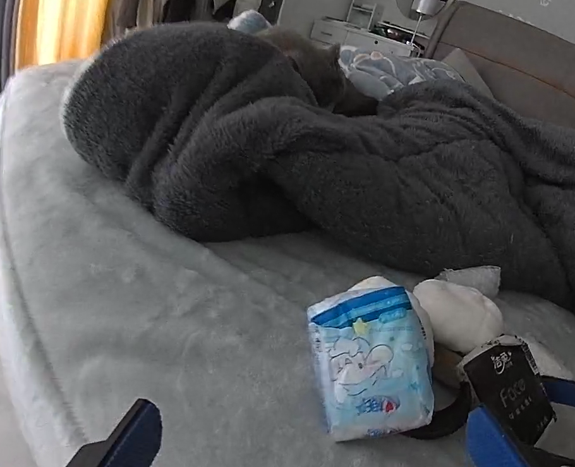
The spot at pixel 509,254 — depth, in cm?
Roughly 36 cm.
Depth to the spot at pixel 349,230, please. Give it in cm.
Roughly 33 cm.
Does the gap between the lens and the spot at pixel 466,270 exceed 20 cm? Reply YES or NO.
YES.
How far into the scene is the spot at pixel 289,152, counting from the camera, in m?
Roughly 0.29 m.
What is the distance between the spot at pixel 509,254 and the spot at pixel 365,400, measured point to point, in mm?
Roughly 273 mm.
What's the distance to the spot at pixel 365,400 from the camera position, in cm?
Roughly 18 cm.
